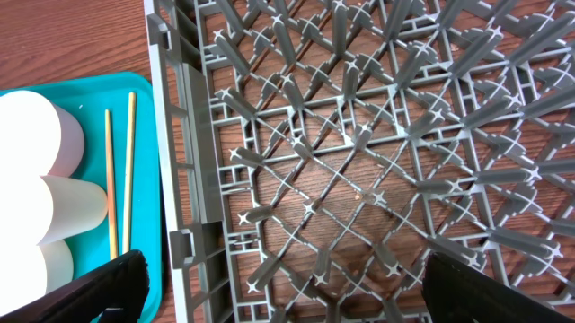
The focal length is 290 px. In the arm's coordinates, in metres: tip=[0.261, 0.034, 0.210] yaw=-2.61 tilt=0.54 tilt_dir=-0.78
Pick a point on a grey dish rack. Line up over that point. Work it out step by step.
Grey dish rack: pixel (444, 56)
Going straight down, the gripper lands at: (317, 213)
Offset right in the picture: about 0.129 m
Offset up in the picture: about 0.158 m
Picture right, in the arm's axes = (cos(yaw), sin(yaw)) = (cos(-2.61), sin(-2.61)) = (-0.862, -0.507)
Picture up, in the arm's axes = (-sin(yaw), cos(yaw)) = (0.507, -0.862)
Move = offset right * picture right + offset up * picture up = 0.129 * (-0.862, -0.507) + 0.158 * (0.507, -0.862) = (-0.031, -0.202) m
New position = tip + move = (0.261, 0.034) + (-0.031, -0.202) = (0.230, -0.168) m
Length of the move = sqrt((-0.031)^2 + (-0.202)^2) = 0.204 m
Lined up before moving (within 0.02 m)? 0.204 >= 0.02, so no
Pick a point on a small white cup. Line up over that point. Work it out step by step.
Small white cup: pixel (40, 129)
Going straight down, the gripper lands at: (317, 213)
Offset right in the picture: about -0.309 m
Offset up in the picture: about 0.089 m
Picture right, in the arm's axes = (cos(yaw), sin(yaw)) = (cos(-2.61), sin(-2.61)) = (-0.862, -0.507)
Picture up, in the arm's axes = (-sin(yaw), cos(yaw)) = (0.507, -0.862)
Move = offset right * picture right + offset up * picture up = -0.309 * (-0.862, -0.507) + 0.089 * (0.507, -0.862) = (0.311, 0.080) m
New position = tip + move = (0.261, 0.034) + (0.311, 0.080) = (0.572, 0.114) m
Length of the move = sqrt(0.311^2 + 0.080^2) = 0.321 m
Lined up before moving (within 0.02 m)? 0.321 >= 0.02, so no
